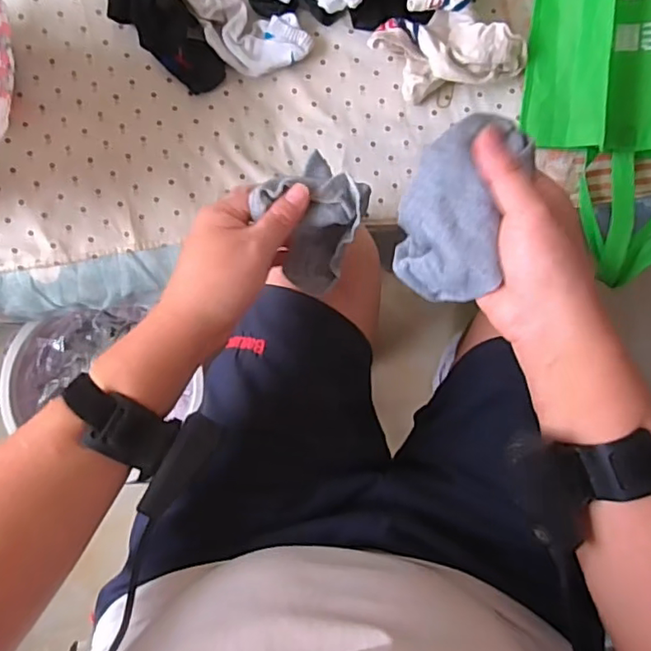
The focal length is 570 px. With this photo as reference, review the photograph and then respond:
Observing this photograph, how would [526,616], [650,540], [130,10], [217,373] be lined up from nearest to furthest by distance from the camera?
1. [650,540]
2. [526,616]
3. [217,373]
4. [130,10]

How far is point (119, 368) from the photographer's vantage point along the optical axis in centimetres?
35.1

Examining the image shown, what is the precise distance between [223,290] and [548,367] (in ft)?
0.69

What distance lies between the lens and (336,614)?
32.5cm

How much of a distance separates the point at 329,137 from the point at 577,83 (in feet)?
0.89

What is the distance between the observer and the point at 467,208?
0.35 metres

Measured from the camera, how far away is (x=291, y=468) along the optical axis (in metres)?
0.46

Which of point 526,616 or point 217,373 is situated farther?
point 217,373

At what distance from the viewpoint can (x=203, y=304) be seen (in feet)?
1.20

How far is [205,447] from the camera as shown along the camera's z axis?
39.5 centimetres

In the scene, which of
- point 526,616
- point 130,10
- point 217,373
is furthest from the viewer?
point 130,10

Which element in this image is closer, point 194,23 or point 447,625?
point 447,625

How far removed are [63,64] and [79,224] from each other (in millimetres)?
166

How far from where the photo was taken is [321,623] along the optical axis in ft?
1.05

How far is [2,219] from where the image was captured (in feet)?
1.86

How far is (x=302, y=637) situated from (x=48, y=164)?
49.5 centimetres

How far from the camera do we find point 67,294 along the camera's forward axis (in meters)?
0.60

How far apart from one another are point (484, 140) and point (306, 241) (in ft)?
0.54

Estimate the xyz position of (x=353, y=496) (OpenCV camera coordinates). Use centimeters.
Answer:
(2.2, 13.6, 46.3)

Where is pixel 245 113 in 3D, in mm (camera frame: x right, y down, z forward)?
(-87, -231, 598)

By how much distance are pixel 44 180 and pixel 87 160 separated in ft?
0.16

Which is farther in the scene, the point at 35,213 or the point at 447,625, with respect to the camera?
the point at 35,213

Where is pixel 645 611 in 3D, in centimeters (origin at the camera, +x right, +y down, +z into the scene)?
(18.8, 16.6, 34.0)
